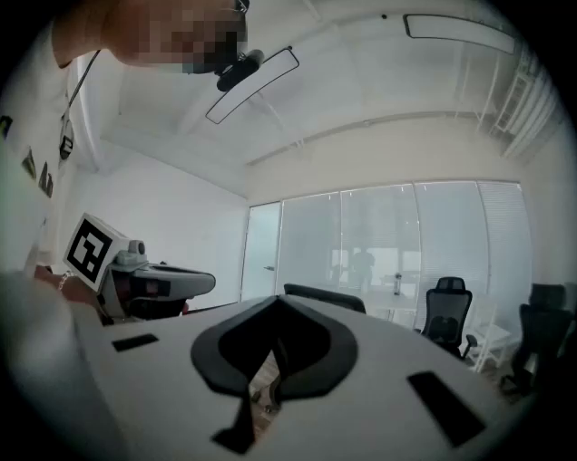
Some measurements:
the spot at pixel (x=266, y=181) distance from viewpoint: 11 feet.
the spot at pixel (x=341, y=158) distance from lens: 7 feet.
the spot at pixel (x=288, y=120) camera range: 7 feet.
